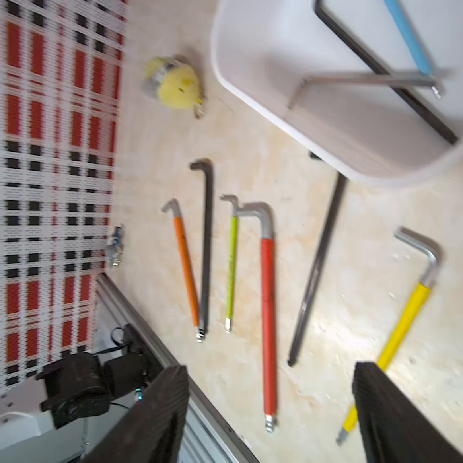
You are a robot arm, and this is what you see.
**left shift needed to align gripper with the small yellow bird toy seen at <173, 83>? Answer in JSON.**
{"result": true}

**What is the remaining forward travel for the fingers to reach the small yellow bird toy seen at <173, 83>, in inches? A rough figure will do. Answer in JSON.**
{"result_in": 13}

